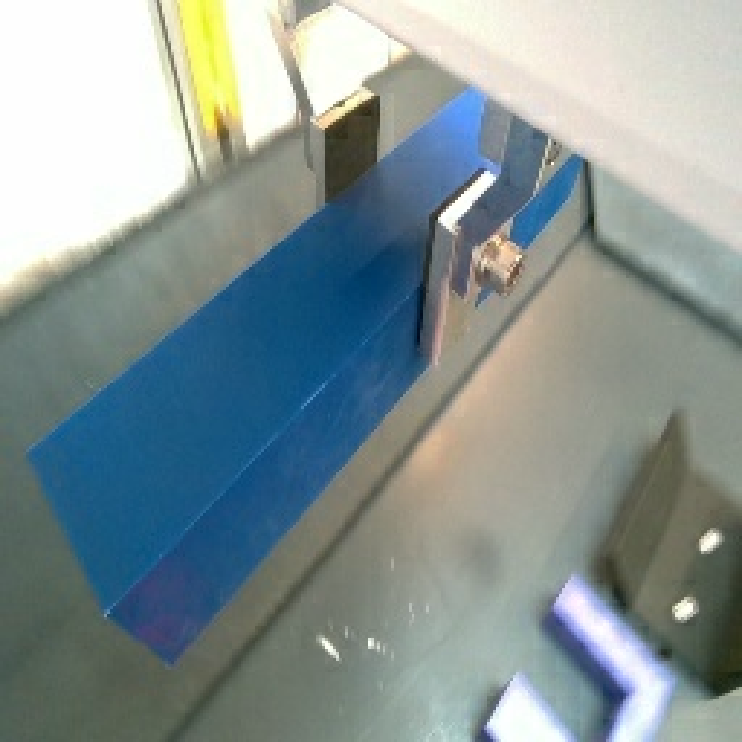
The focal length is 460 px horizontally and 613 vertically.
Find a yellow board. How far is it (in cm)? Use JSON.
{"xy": [218, 108], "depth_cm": 33.0}
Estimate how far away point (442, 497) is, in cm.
35.6
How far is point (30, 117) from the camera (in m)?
0.257
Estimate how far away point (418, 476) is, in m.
0.364
